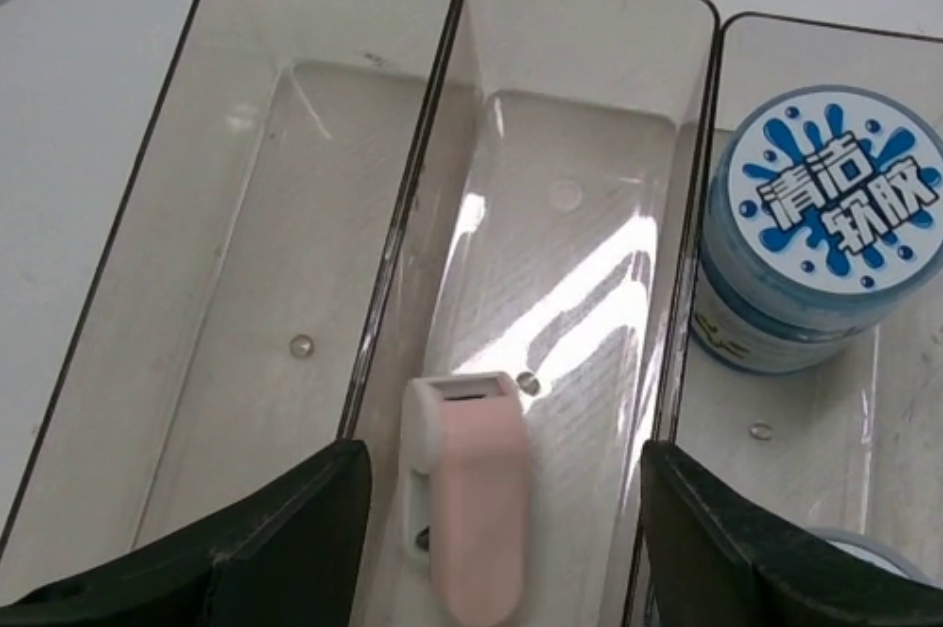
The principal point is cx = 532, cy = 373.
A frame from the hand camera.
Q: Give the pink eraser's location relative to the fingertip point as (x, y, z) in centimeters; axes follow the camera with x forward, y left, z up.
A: (5.9, 1.3, -0.2)
